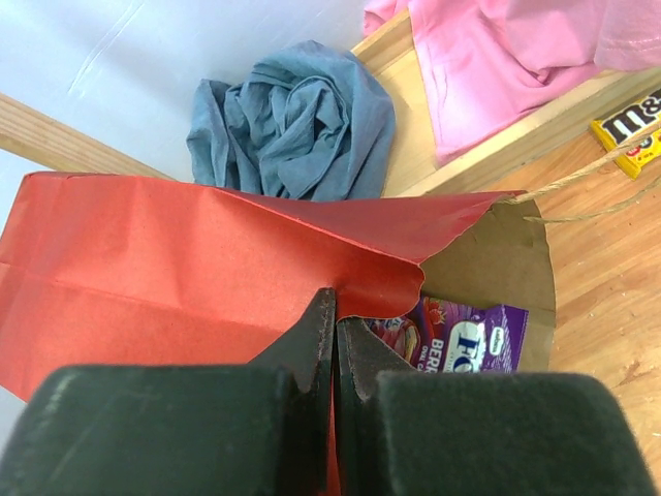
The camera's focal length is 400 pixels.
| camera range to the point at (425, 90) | 48.9 centimetres |
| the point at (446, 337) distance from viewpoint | 35.8 centimetres |
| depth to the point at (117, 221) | 18.2 centimetres |
